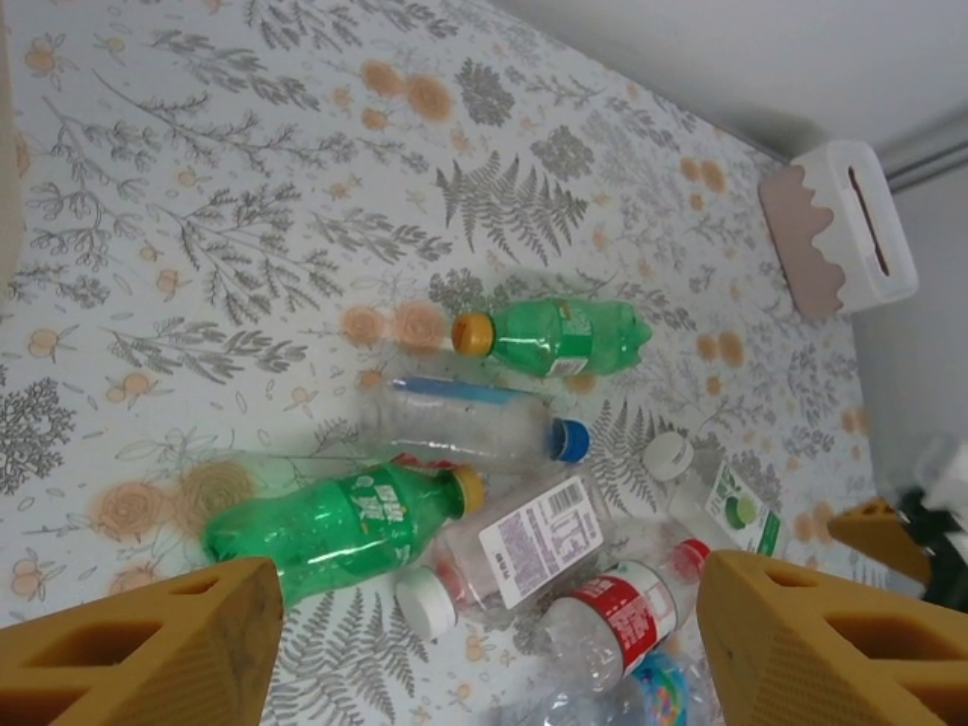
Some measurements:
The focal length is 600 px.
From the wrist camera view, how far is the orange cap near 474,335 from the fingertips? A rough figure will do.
31 centimeters
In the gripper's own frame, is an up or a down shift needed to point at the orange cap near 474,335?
down
